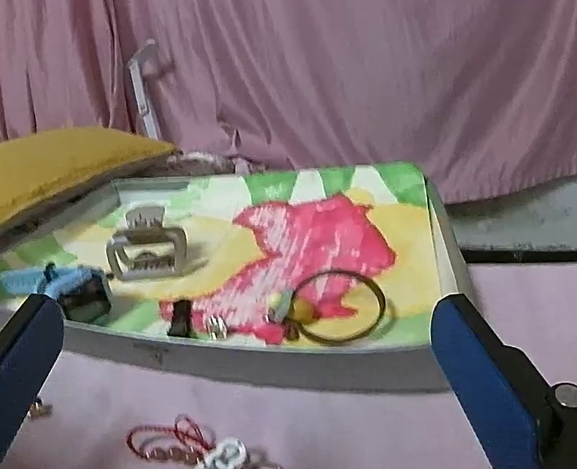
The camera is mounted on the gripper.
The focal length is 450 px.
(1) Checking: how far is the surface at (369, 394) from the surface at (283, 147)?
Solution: ~126 cm
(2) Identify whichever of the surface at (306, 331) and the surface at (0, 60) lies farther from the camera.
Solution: The surface at (0, 60) is the more distant one.
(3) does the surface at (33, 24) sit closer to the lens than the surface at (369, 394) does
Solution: no
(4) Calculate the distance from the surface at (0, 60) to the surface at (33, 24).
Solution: Roughly 29 cm.
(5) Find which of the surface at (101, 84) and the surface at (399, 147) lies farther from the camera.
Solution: The surface at (101, 84) is deeper.
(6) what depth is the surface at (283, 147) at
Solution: The depth is 143 cm.
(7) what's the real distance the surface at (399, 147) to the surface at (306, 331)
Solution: Approximately 112 cm.
